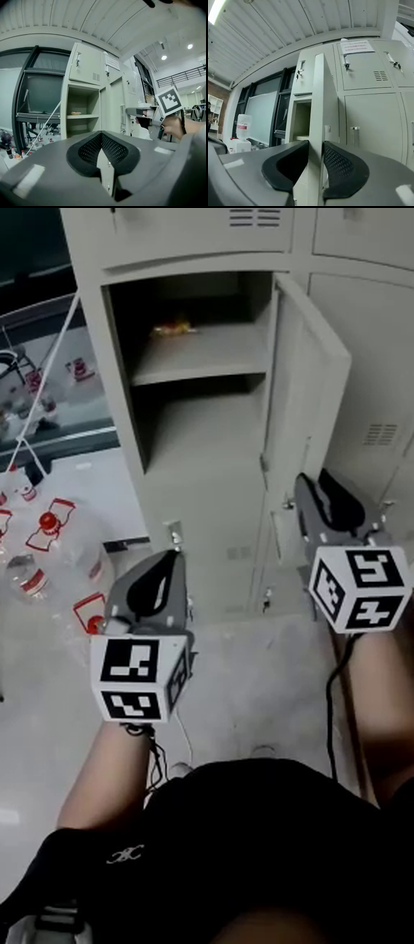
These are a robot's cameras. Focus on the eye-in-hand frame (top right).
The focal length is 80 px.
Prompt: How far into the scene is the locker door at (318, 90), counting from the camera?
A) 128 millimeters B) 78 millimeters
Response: A

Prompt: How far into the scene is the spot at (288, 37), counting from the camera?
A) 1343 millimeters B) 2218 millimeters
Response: A

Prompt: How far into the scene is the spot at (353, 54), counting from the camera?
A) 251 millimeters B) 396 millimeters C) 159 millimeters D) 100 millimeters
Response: B

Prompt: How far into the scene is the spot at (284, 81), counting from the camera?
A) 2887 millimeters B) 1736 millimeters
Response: B

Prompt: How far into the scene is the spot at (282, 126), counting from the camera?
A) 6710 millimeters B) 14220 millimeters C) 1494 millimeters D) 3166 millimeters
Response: C

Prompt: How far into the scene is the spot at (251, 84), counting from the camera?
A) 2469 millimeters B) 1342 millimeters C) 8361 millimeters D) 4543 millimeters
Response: A

